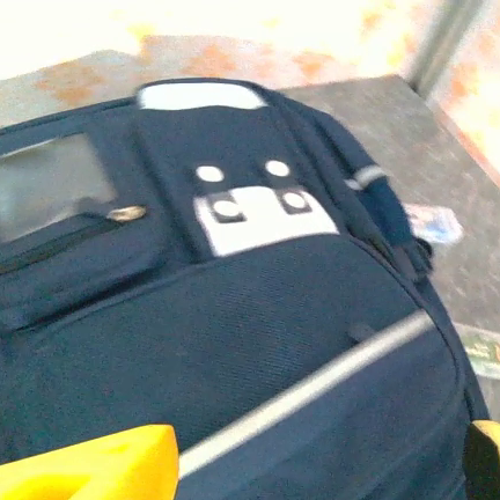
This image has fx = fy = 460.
> Tell the distance of the fingers tips to the backpack at pixel (188,255). Give it in mm. Answer in JSON.
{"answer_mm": 233}
> Along the gripper's pointing direction, how far is the fingertip plane from the zipper at pixel (116,219)? Give it in mm. Answer in JSON.
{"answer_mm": 220}
> hmm, the zipper at pixel (116,219)... left of my hand or right? Answer in JSON.
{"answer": "left"}
